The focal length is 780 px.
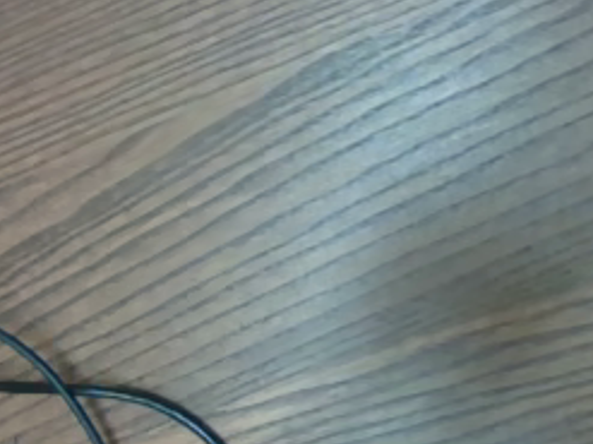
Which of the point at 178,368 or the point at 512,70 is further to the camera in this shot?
the point at 178,368

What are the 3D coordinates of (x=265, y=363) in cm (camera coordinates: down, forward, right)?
(6.0, 32.8, -1.2)

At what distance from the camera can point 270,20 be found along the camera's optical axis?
32.6 cm

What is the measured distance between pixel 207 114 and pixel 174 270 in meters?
0.066

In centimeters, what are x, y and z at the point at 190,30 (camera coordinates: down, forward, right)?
(-7.7, 33.3, -4.1)

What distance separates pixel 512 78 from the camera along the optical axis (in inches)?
12.00

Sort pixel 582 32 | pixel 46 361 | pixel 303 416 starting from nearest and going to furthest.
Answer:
pixel 582 32 < pixel 303 416 < pixel 46 361

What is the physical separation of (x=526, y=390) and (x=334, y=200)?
110 mm

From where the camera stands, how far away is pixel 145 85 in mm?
338

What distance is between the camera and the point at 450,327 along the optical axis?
1.020 ft

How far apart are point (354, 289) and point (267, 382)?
54 mm

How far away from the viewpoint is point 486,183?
0.307m

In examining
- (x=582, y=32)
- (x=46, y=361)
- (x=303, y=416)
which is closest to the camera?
(x=582, y=32)

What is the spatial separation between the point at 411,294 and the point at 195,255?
9.1cm

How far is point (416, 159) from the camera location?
1.028 ft

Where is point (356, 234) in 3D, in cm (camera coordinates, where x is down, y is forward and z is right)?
(0.5, 31.9, 2.5)

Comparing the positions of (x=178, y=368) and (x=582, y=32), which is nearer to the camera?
(x=582, y=32)

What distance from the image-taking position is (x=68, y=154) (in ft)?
1.133

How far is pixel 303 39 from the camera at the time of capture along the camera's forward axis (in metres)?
0.323

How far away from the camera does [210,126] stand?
33.2 cm

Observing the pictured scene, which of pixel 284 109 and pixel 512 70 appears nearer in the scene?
pixel 512 70

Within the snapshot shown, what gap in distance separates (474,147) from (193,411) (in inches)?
6.35

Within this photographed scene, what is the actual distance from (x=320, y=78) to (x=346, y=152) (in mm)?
32
